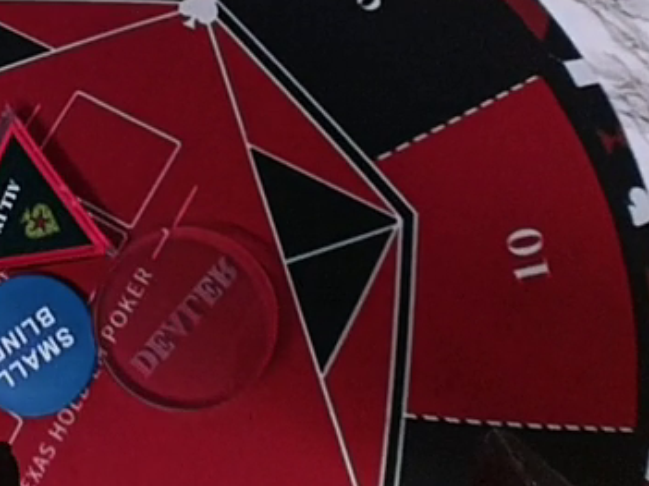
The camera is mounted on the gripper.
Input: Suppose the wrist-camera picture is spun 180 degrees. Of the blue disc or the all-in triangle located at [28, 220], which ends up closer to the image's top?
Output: the blue disc
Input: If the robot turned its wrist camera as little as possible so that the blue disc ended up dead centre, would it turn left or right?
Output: left
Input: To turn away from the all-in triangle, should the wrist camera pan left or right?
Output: right
